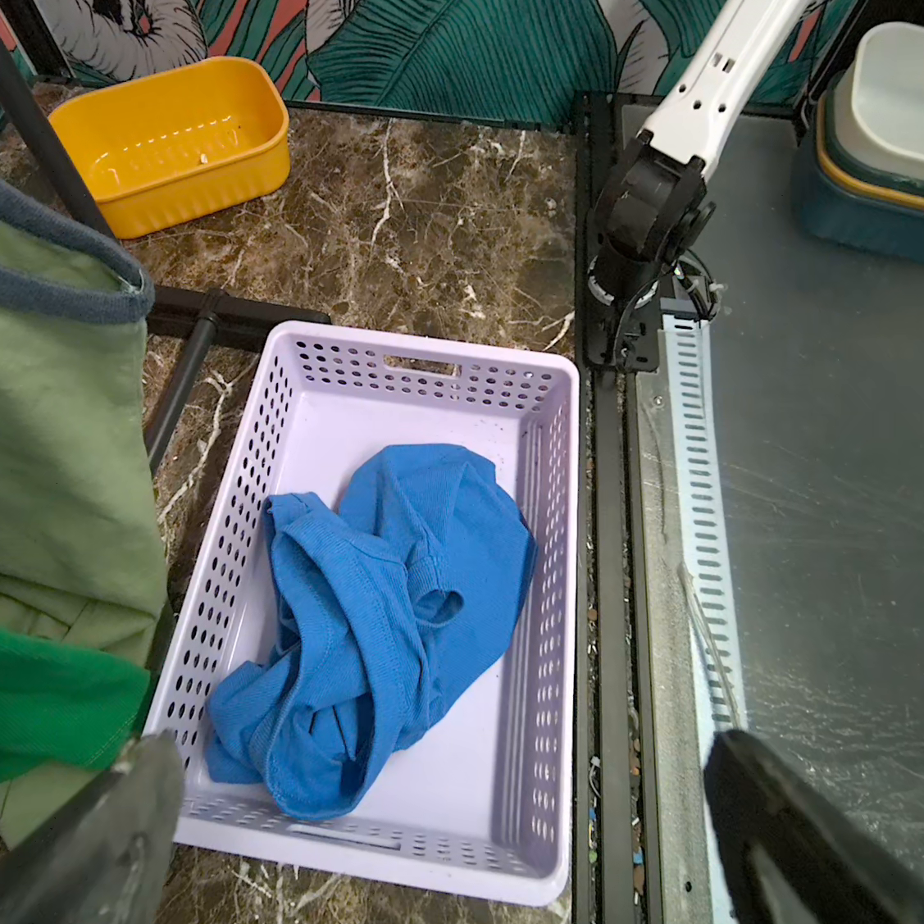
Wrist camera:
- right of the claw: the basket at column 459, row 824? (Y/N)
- Y
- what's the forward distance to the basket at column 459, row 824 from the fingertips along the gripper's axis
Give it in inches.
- Approximately 6.5 inches
